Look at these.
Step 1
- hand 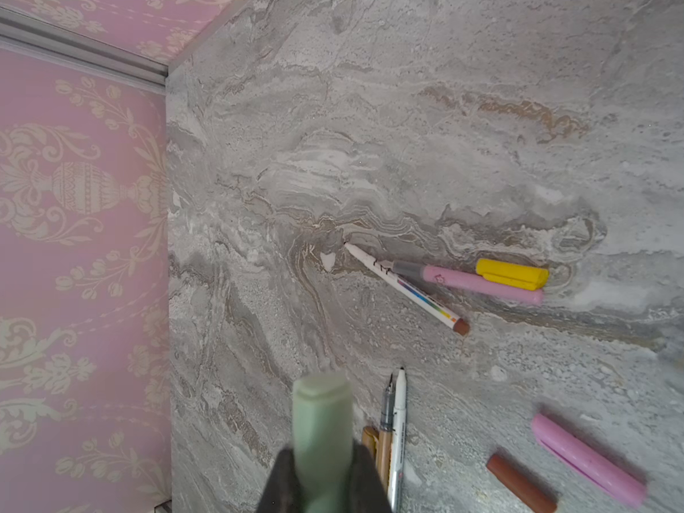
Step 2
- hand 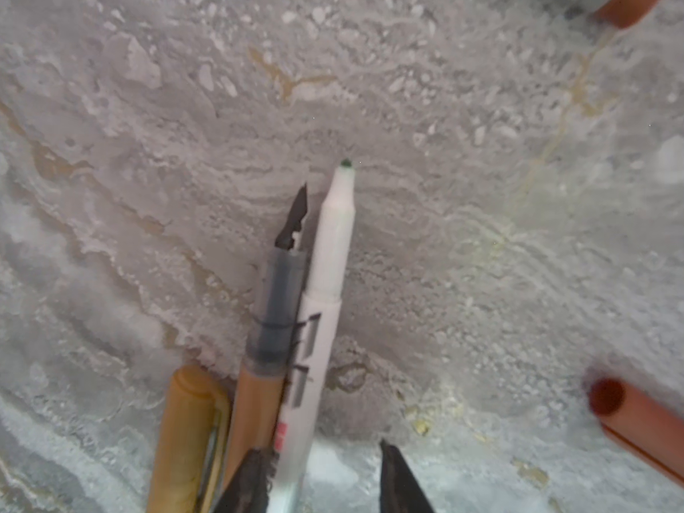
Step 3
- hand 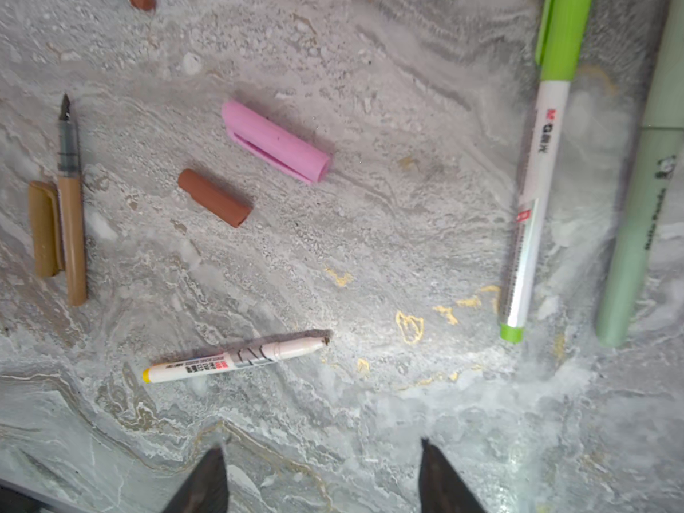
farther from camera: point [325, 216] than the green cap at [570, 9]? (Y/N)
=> Y
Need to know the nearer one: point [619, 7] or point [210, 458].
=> point [210, 458]
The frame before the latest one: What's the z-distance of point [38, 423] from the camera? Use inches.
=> 4.4
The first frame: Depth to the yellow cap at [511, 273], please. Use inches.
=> 10.1
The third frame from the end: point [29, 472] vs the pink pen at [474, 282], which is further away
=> point [29, 472]
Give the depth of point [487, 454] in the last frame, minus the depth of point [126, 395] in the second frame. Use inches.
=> 3.6
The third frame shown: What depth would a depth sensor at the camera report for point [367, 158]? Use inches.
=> 7.1
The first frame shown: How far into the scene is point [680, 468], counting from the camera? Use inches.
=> 8.3
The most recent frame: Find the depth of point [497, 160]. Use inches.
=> 6.6
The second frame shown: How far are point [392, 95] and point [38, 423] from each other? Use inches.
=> 5.2
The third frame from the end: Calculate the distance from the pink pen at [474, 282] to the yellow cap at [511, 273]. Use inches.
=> 1.0
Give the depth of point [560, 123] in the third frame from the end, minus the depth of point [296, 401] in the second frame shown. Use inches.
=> 5.8
